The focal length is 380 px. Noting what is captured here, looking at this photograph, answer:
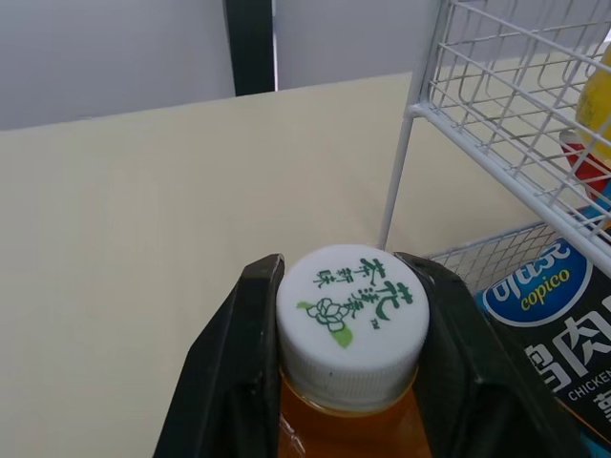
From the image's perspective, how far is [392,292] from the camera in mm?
74

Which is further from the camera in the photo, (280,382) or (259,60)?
(259,60)

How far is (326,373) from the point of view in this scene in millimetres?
65

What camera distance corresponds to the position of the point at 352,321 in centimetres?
6.9

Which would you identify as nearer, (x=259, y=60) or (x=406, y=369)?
(x=406, y=369)

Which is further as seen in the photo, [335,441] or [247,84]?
[247,84]

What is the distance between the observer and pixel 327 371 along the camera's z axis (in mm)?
65

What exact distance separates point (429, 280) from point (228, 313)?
0.041 metres

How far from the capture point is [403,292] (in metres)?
0.074

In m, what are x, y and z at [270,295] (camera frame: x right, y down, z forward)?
(-0.007, 0.013, 0.074)

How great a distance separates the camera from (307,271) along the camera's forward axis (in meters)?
0.078

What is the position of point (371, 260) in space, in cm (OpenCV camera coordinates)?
(1.3, 0.7, 8.0)

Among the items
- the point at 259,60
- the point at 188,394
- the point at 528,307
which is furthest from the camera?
the point at 259,60

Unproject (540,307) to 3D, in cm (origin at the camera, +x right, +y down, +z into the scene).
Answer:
(10.1, 3.4, 16.2)

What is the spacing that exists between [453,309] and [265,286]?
3.6 centimetres

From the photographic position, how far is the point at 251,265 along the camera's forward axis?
3.34 inches

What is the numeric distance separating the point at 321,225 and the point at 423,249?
0.083 meters

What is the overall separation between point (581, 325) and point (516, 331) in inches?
1.04

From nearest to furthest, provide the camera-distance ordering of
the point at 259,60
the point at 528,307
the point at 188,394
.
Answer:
1. the point at 188,394
2. the point at 528,307
3. the point at 259,60

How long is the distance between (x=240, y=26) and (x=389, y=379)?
23.11 inches

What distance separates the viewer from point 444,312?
0.068m

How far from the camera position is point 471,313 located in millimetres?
68

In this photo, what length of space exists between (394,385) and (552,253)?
0.141m
